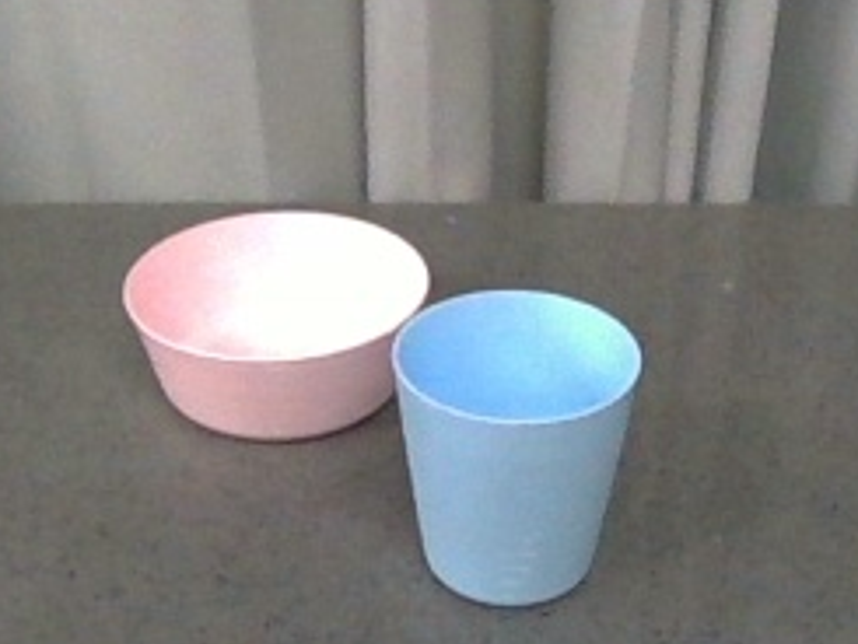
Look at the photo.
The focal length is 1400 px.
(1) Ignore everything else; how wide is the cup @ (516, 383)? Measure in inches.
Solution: 2.6 in.
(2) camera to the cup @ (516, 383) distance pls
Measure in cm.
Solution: 47.9 cm.
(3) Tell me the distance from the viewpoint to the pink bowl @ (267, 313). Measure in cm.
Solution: 61.0 cm.
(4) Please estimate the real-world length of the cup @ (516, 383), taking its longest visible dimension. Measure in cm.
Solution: 10.5 cm.
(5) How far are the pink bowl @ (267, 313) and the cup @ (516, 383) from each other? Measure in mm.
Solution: 167 mm.
